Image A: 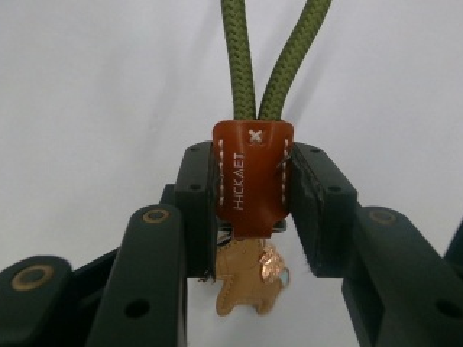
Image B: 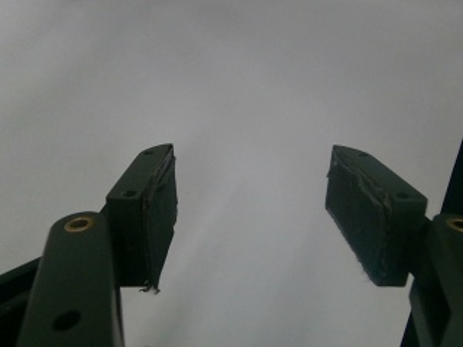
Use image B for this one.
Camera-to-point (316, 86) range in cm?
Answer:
23.8 centimetres
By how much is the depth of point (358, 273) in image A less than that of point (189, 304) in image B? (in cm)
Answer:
9.3 centimetres
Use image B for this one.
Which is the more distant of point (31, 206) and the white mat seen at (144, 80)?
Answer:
the white mat seen at (144, 80)
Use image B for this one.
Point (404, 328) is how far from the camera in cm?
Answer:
18.6 centimetres
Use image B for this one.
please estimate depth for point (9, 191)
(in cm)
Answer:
16.7 centimetres
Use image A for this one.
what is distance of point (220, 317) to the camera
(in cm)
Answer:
16.6 centimetres
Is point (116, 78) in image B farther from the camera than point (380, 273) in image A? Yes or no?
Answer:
yes
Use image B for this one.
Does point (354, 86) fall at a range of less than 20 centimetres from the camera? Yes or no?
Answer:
no
